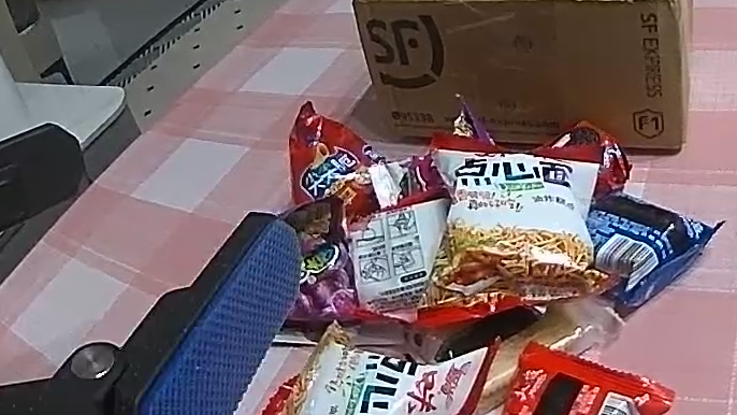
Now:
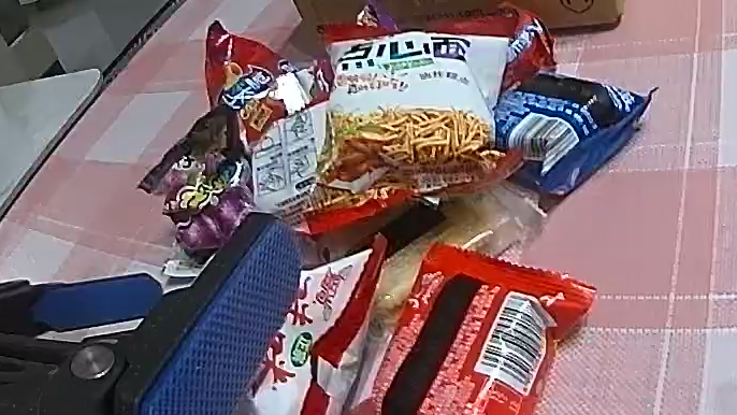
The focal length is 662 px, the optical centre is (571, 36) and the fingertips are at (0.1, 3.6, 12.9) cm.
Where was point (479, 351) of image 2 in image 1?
out of view
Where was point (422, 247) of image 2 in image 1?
[518, 344]
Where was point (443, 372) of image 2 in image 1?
out of view
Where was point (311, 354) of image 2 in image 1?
out of view
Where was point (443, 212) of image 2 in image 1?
[540, 316]
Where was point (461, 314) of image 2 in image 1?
[566, 409]
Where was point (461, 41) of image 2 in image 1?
[565, 167]
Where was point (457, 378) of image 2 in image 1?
out of view
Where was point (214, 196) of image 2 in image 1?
[312, 275]
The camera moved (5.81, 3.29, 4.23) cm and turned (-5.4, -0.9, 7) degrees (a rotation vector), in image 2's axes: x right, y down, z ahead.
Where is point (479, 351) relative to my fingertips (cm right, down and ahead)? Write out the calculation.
In image 1: out of view, so can't triangulate
Estimated depth ≈ 20.3 cm
Right of the camera ≈ -3.1 cm
Down from the camera ≈ 10.6 cm
Offset = (right, down, depth) − fingertips = (-3.1, 10.6, 20.3) − (0.1, 3.6, 12.9) = (-3.2, 7.0, 7.4) cm
If I closed now, would that point be between the fingertips? no
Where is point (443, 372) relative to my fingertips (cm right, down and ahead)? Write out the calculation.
In image 1: out of view, so can't triangulate
Estimated depth ≈ 19.8 cm
Right of the camera ≈ -4.3 cm
Down from the camera ≈ 11.3 cm
Offset = (right, down, depth) − fingertips = (-4.3, 11.3, 19.8) − (0.1, 3.6, 12.9) = (-4.4, 7.7, 6.9) cm
If I closed now, would that point be between the fingertips? no
